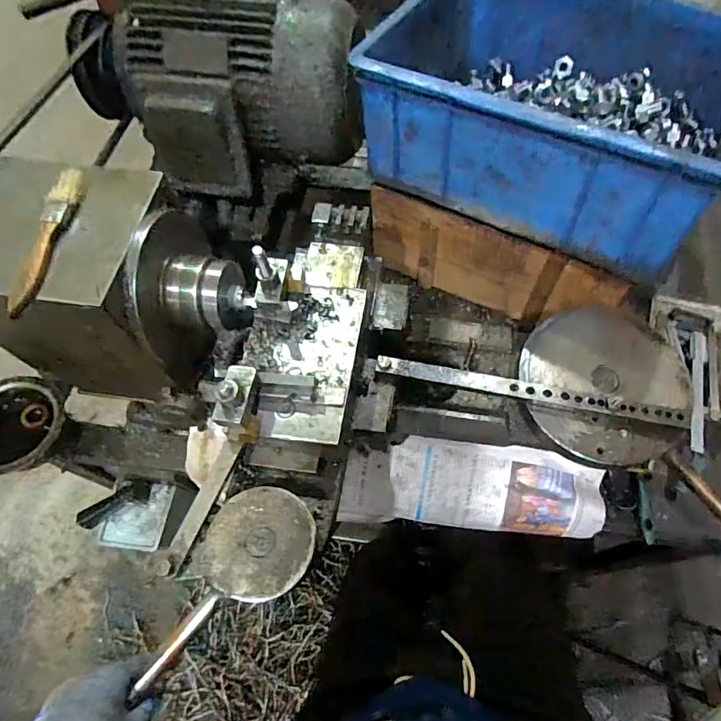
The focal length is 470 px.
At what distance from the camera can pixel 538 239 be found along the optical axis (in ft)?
1.833

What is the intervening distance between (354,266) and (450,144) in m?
0.170

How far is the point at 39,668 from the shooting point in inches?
46.23

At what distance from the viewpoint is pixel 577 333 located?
52.5 centimetres

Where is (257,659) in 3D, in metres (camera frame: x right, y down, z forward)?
(-0.240, 0.709, 1.060)

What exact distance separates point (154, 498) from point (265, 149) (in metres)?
0.518

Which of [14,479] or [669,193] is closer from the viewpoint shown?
[669,193]

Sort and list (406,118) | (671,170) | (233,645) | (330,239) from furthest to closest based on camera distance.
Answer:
(233,645) > (330,239) > (406,118) > (671,170)

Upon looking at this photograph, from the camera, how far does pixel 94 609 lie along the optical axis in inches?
49.06

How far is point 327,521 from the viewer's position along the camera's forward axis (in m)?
0.454

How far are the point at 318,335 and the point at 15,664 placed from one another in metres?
1.335

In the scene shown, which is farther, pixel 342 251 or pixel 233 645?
pixel 233 645

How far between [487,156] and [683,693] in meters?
0.692

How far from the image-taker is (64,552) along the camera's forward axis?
130.3 cm

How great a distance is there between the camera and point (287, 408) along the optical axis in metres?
0.456

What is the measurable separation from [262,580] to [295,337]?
235 mm

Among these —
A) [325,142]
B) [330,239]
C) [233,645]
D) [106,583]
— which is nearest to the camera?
[330,239]

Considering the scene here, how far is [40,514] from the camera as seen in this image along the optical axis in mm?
1348

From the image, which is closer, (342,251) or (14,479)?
(342,251)

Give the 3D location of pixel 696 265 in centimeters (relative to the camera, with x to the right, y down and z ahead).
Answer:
(55.3, -15.3, 74.4)

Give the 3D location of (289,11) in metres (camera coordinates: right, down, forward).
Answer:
(-0.081, -0.413, 0.614)

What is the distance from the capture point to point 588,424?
478 mm

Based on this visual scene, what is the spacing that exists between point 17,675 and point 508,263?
1.497 meters
